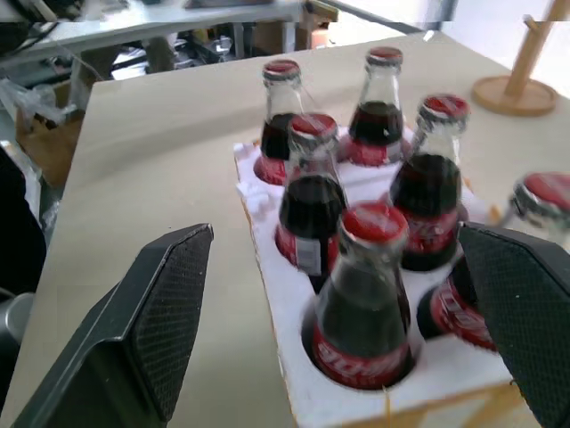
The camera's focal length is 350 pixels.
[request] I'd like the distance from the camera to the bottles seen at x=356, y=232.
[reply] The bottles seen at x=356, y=232 lies at roughly 14.1 cm from the camera.
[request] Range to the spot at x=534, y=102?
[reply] The depth of the spot at x=534, y=102 is 56.8 cm.
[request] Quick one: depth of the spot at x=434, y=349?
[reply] In this image, the depth of the spot at x=434, y=349 is roughly 18.7 cm.
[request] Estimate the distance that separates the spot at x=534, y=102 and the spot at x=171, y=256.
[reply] The distance separating the spot at x=534, y=102 and the spot at x=171, y=256 is roughly 68.4 cm.
